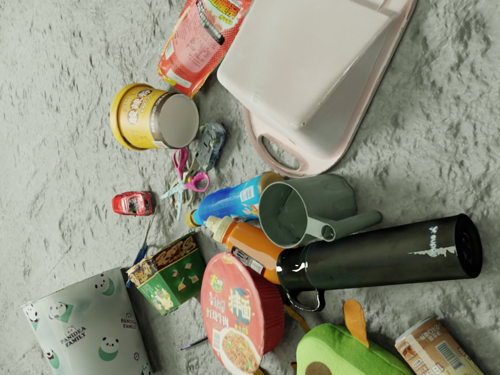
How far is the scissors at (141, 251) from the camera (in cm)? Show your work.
Edges: (156, 211), (127, 289)
True span across the view ≈ 16.4 cm
Span in the image = √((156 - 127)² + (289 - 211)²) = 83 px
Focal length ≈ 520 px
Distance from the camera = focal length × true span / span in the image = 520 × 16.4 / 83 = 102.7 cm
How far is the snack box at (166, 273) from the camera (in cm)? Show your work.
Edges: (129, 280), (196, 238)
True span across the view ≈ 14.4 cm
Span in the image = √((196 - 129)² + (280 - 238)²) = 79 px
Distance from the camera = focal length × true span / span in the image = 520 × 14.4 / 79 = 94.8 cm
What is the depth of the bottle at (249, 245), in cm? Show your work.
Edges: (205, 221), (280, 283)
True span across the view ≈ 14.2 cm
Span in the image = √((280 - 205)² + (283 - 221)²) = 97 px
Distance from the camera = focal length × true span / span in the image = 520 × 14.2 / 97 = 76.1 cm
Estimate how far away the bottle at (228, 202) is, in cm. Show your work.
Edges: (185, 217), (284, 179)
True span across the view ≈ 16.7 cm
Span in the image = √((284 - 185)² + (217 - 179)²) = 106 px
Distance from the camera = focal length × true span / span in the image = 520 × 16.7 / 106 = 81.9 cm
